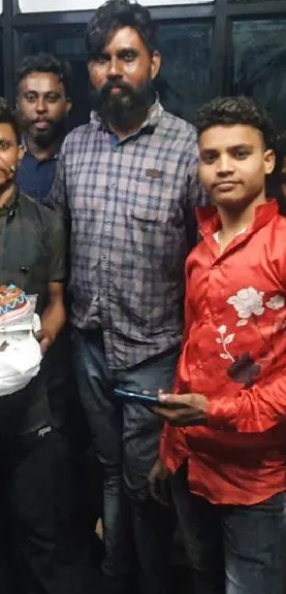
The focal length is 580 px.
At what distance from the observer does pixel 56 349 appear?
2324mm

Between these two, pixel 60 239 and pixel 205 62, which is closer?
pixel 60 239

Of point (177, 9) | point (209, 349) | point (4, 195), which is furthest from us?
point (177, 9)

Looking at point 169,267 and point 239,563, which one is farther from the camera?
point 169,267

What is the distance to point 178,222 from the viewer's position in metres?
1.75

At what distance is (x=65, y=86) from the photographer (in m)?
2.38

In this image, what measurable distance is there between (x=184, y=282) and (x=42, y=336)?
1.52 feet

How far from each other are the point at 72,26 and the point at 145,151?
1280mm

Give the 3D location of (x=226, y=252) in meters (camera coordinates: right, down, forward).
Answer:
(0.19, -0.10, 1.31)

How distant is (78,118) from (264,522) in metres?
2.15

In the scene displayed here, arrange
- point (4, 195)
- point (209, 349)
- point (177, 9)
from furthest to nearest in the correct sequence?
point (177, 9)
point (4, 195)
point (209, 349)

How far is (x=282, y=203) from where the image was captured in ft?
5.37

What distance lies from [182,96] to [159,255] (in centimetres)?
120

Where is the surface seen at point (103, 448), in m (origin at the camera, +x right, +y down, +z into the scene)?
(-0.13, 0.50, 1.97)

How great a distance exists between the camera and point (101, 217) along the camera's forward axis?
1795 mm

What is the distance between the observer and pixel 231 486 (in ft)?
4.55

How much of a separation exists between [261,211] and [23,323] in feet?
2.14

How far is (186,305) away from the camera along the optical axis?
148 centimetres

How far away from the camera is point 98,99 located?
5.97 feet

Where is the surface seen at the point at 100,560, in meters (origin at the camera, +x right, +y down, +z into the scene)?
(-0.17, 1.04, 2.38)

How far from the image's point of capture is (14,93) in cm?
270

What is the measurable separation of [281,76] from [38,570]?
6.78 ft

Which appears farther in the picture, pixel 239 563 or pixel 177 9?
pixel 177 9
